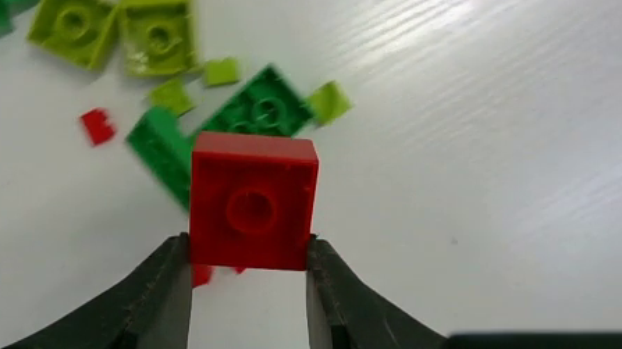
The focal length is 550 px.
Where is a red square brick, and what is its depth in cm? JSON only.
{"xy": [252, 199], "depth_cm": 13.9}
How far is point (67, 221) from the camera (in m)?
0.271
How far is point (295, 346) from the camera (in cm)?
27.8
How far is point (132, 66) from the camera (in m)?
0.243
